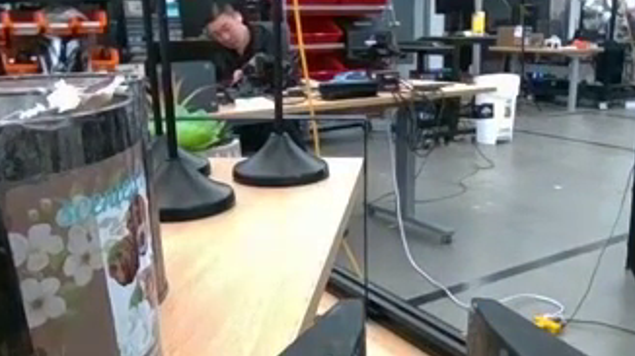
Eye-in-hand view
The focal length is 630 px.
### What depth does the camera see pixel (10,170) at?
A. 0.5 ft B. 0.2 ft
A

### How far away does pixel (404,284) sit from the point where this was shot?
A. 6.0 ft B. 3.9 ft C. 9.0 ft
C

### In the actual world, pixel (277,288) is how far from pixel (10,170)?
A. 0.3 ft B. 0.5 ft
B

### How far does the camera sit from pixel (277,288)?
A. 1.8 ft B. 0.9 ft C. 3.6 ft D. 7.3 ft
B

